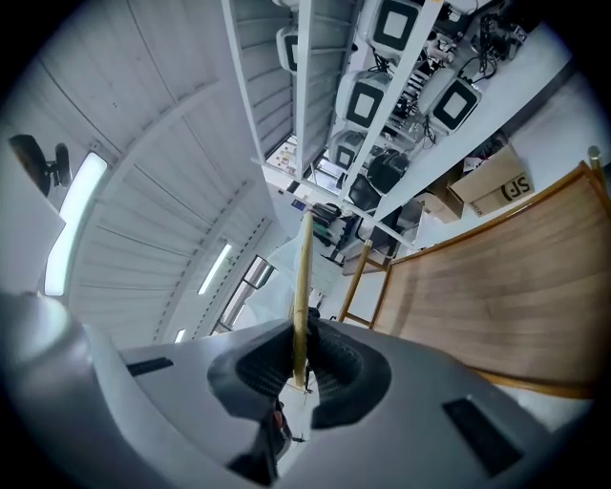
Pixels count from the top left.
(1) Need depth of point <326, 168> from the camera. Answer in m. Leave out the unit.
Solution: 5.42
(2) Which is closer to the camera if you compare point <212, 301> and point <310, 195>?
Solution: point <212, 301>
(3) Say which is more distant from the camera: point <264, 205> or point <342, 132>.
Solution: point <264, 205>
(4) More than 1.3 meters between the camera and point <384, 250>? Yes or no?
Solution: yes
